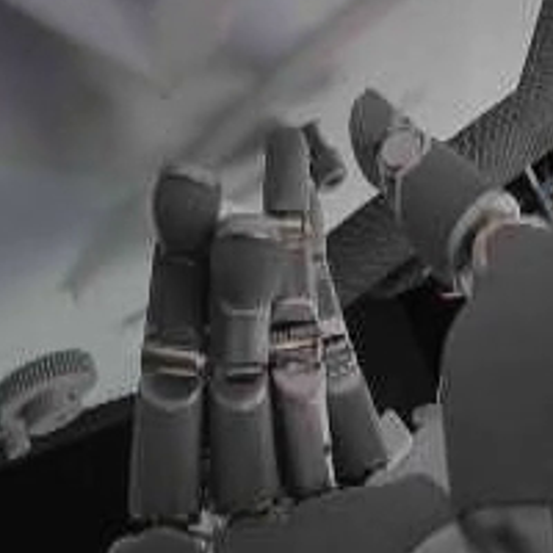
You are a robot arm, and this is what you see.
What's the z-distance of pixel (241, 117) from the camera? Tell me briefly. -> Roughly 11.9 cm.
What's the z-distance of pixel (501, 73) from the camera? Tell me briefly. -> Roughly 17.8 cm.
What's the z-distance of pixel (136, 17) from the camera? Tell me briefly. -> Roughly 7.4 cm.
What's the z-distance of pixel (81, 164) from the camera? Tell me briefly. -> Roughly 10.1 cm.
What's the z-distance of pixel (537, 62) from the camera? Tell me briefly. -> Roughly 19.4 cm.
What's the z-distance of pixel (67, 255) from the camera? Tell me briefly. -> Roughly 13.1 cm.
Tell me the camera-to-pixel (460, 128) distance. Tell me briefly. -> Roughly 22.2 cm.
